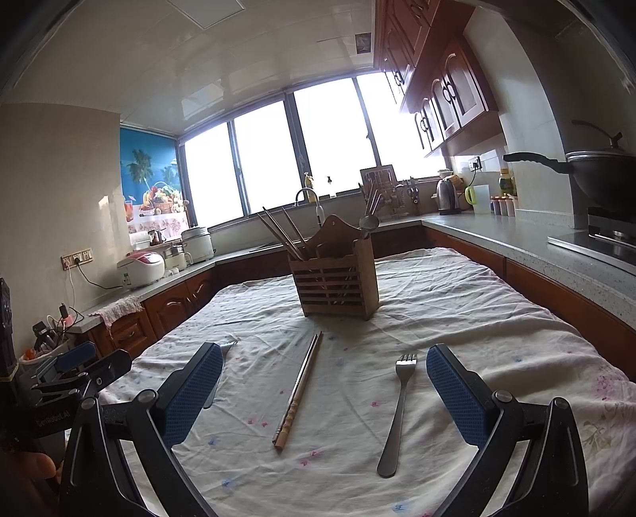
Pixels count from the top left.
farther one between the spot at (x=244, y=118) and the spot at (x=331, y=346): the spot at (x=244, y=118)
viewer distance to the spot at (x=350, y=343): 334 mm
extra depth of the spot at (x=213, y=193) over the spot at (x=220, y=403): 1939 mm
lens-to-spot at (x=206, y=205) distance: 2227 mm
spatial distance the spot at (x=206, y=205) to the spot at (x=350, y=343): 2385 mm
